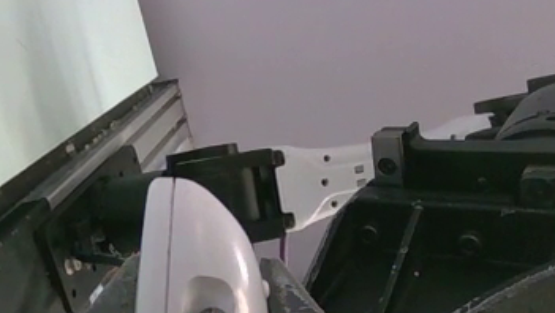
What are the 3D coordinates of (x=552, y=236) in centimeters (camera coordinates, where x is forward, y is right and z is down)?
(18.6, 7.2, 2.1)

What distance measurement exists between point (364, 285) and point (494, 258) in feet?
0.12

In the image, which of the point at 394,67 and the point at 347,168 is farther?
the point at 394,67

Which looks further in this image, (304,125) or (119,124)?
(304,125)

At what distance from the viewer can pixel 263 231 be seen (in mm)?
491

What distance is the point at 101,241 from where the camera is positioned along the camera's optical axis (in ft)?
1.68

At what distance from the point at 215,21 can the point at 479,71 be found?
29.5 centimetres

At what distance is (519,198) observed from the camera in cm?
19.7

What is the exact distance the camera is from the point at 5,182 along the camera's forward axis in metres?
0.43

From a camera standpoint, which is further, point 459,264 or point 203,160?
point 203,160

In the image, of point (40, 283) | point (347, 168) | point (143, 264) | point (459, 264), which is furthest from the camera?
point (347, 168)

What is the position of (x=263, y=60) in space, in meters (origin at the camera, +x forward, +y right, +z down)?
(0.783, -0.018, -0.108)

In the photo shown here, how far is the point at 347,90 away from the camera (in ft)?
2.57

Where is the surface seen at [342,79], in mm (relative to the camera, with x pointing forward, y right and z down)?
(780, 71, -86)

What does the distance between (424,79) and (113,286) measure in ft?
2.25

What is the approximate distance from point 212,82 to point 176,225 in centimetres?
70.2

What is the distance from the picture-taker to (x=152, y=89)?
766 mm

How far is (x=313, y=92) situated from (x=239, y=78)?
0.09m

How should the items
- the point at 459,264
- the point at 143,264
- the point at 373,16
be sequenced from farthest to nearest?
the point at 373,16
the point at 459,264
the point at 143,264

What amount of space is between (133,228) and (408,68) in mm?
391

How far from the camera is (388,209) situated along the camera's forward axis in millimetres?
204

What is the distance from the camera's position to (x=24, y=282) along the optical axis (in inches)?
16.55

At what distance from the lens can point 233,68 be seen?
0.79m
